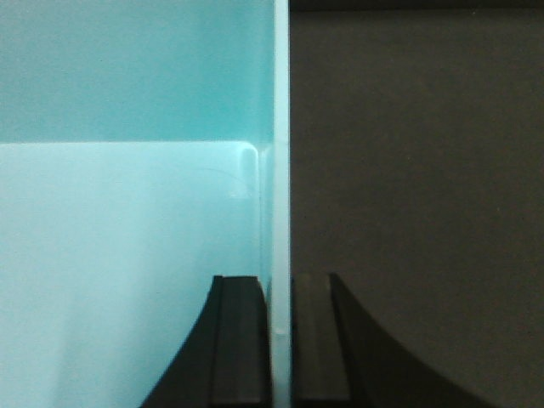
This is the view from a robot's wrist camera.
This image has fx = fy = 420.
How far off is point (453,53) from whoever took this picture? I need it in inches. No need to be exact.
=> Depth: 30 inches.
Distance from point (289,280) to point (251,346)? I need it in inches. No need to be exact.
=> Somewhere around 1 inch.
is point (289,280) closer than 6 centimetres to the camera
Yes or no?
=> no
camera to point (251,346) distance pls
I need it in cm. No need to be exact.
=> It's roughly 9 centimetres from the lens.
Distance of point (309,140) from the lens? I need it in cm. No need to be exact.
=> Its depth is about 65 centimetres.
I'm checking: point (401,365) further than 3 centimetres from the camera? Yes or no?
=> yes
